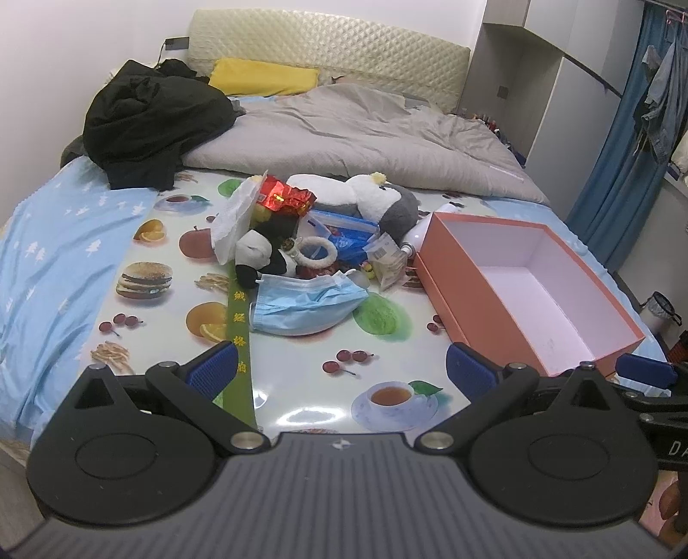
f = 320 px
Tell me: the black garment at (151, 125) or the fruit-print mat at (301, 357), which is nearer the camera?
fruit-print mat
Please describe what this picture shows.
A black gripper is positioned before a bed on which a food-printed mat holds a pile of small items and an open box, with rumpled bedding behind them.
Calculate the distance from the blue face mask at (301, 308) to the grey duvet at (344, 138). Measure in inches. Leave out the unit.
25.7
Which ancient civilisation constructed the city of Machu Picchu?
The Inca civilisation
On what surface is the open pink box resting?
The open pink box is resting on the shiny mat printed with pictures of food.
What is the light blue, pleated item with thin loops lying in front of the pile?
A disposable face mask
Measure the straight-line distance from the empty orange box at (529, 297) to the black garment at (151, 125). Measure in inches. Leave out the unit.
37.5
